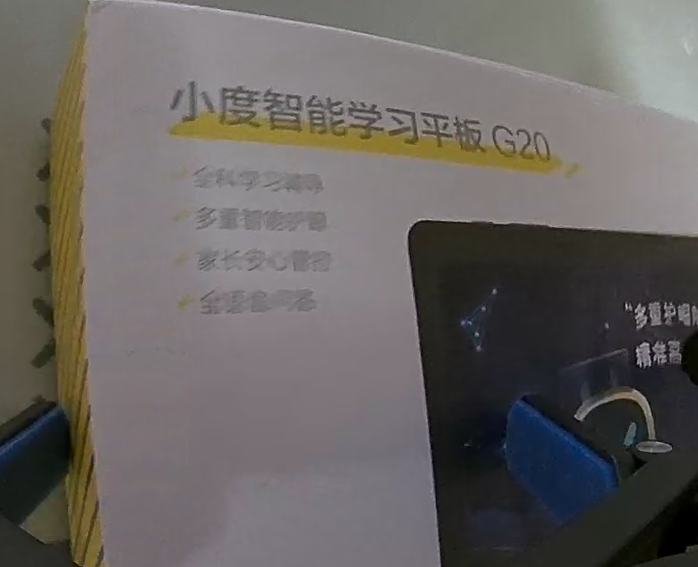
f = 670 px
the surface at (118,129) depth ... 13 cm.
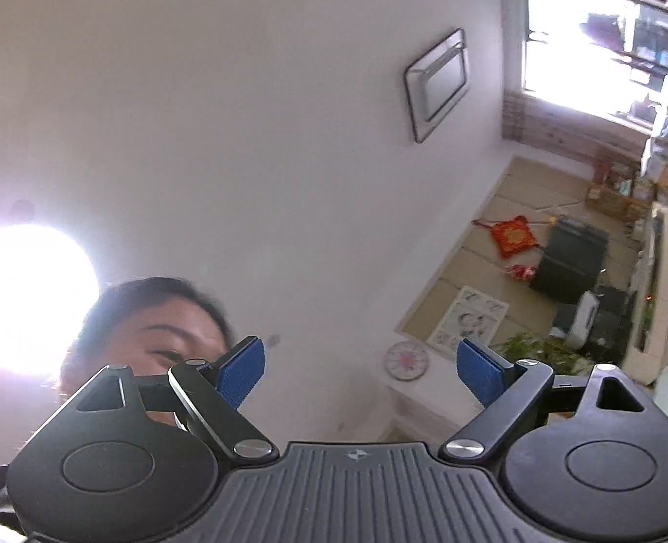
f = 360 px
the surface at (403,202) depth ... 270 cm.
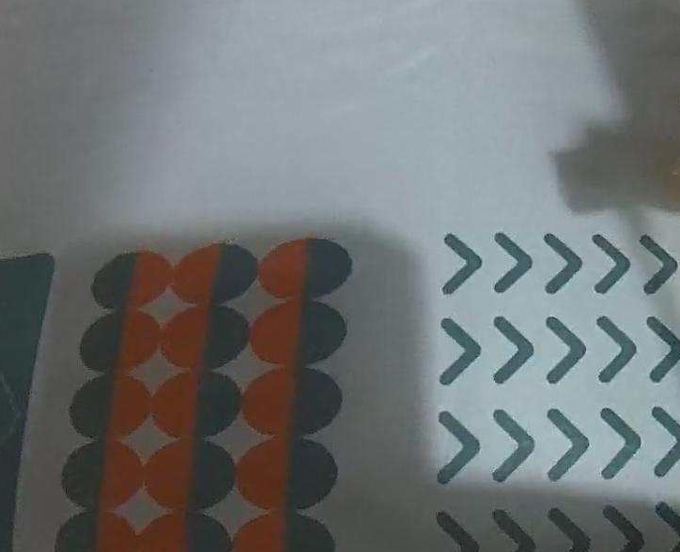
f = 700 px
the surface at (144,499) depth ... 17 cm.
